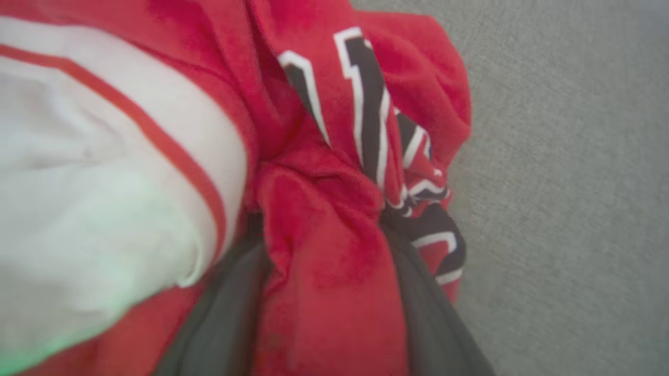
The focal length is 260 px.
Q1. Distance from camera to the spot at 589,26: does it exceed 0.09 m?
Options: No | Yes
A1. Yes

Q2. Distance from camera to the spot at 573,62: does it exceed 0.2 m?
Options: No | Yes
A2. No

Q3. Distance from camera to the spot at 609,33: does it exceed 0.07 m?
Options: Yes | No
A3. Yes

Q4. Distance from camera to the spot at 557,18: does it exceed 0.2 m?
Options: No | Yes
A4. No

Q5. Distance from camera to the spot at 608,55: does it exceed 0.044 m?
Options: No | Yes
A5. Yes

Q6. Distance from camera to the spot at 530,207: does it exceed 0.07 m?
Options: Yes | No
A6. Yes

